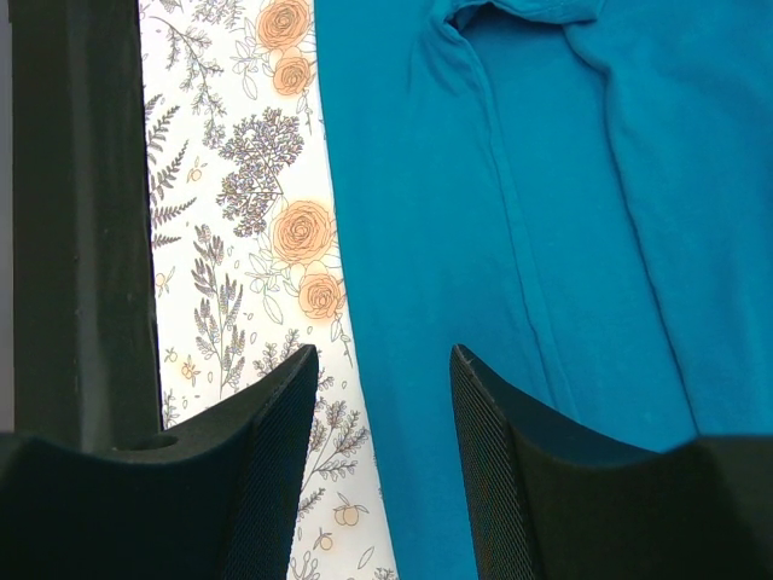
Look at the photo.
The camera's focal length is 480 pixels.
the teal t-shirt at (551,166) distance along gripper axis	12.7 centimetres.
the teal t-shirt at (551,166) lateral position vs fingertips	8.6 centimetres right.
